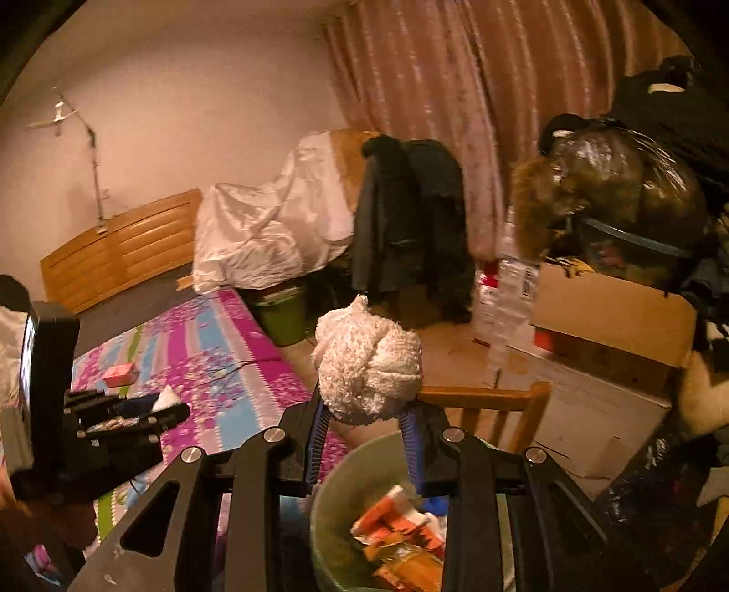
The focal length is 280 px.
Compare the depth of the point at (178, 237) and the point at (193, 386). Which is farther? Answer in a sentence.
Seen from the camera, of the point at (178, 237) and the point at (193, 386) the further one is the point at (178, 237).
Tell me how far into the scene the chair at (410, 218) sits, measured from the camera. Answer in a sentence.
Relative to the camera, the chair at (410, 218) sits at a depth of 1155 mm.
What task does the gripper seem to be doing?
Holding a bundled white cloth over a bin
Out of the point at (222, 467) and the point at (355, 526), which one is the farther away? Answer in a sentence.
Of the point at (222, 467) and the point at (355, 526), the one farther from the camera is the point at (355, 526).
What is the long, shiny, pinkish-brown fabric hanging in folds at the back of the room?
It is a curtain.
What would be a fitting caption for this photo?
Gripper holding a fluffy white bundle in a cluttered bedroom
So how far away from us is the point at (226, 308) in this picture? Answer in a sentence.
From where the picture was taken, the point at (226, 308) is about 905 mm away.
